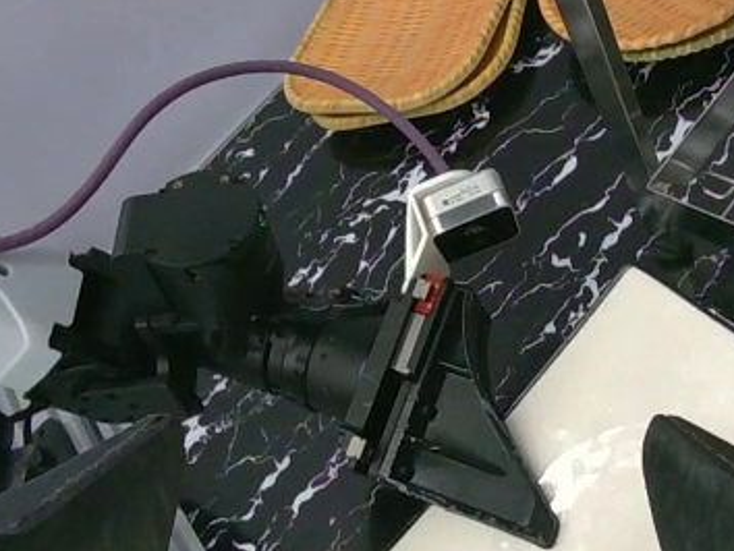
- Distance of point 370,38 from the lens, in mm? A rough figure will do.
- ~736 mm
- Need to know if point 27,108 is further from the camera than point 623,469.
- yes
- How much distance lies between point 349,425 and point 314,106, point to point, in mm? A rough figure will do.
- ~391 mm
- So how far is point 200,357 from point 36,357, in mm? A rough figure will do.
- ~77 mm
